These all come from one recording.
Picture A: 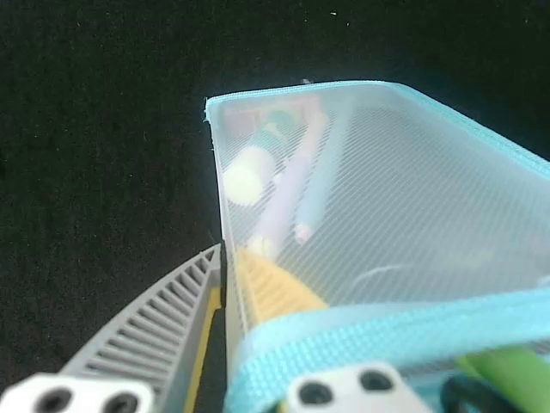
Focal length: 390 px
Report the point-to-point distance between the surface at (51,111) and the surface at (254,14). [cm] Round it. 14cm
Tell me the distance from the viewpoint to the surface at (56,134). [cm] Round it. 24cm
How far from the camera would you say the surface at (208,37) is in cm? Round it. 24cm
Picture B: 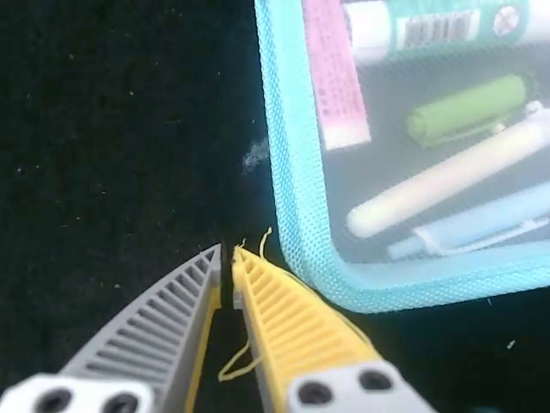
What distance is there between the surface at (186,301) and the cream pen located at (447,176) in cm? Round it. 10cm
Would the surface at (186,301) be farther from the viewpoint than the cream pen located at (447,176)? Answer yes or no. no
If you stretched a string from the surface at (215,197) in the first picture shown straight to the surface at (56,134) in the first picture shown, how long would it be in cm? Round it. 10cm
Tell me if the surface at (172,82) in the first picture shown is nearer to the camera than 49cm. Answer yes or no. yes
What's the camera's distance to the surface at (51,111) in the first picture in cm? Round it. 24cm
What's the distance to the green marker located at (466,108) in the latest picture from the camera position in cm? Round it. 14cm
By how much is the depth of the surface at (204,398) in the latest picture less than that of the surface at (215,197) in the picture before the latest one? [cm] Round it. 12cm
